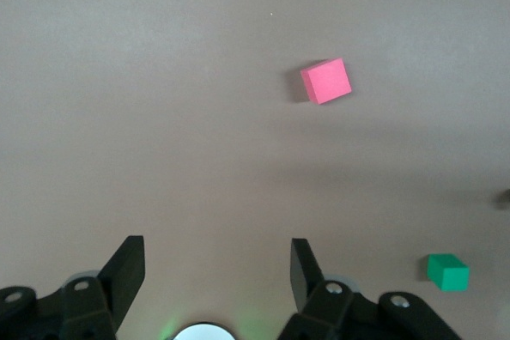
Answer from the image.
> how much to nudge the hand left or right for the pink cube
Right: 0.154 m.
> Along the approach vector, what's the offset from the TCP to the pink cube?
0.395 m.
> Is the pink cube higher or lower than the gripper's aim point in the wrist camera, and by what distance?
Up: 0.125 m.
